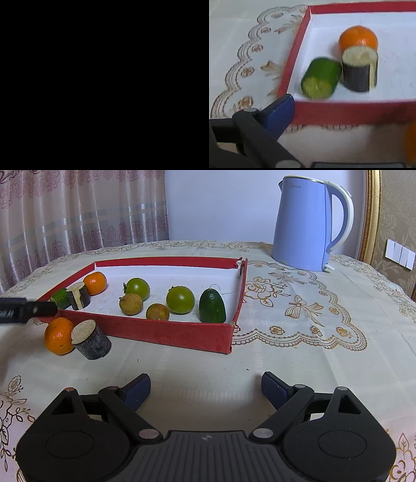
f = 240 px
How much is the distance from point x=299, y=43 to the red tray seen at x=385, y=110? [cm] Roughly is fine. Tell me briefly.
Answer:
Estimated: 13 centimeters.
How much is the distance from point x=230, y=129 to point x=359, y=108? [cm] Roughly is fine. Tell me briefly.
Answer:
Estimated: 11 centimeters.
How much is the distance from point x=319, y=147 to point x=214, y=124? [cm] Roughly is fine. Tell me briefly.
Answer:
Estimated: 11 centimeters.
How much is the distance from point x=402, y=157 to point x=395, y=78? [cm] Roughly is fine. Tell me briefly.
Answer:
Estimated: 10 centimeters.
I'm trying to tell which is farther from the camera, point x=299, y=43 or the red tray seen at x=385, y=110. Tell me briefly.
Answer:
Point x=299, y=43, by depth.
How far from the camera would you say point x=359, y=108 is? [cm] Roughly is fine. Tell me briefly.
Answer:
Roughly 19 centimeters from the viewpoint.
